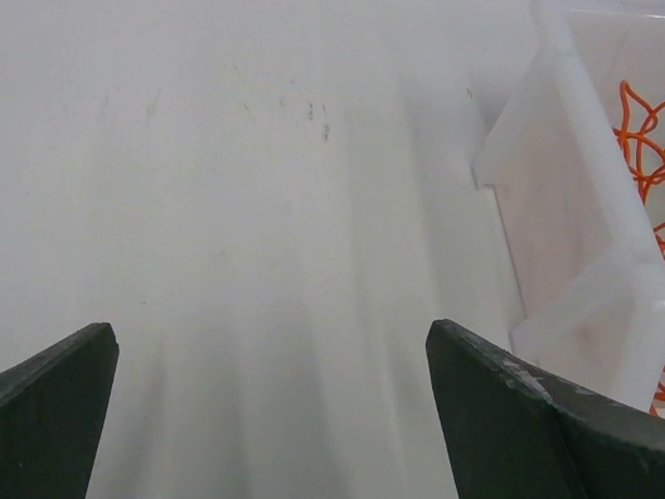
### How much distance separates the camera from the surface at (309, 384)? Roughly is fine.
21 centimetres

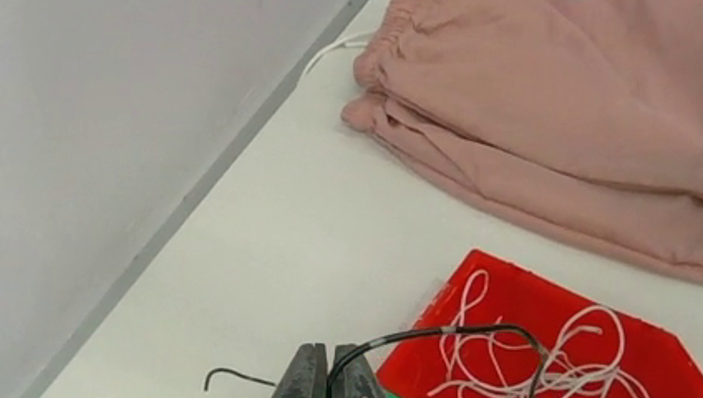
### How much distance separates the camera from the surface at (481, 176)? Roughly is fine.
61 centimetres

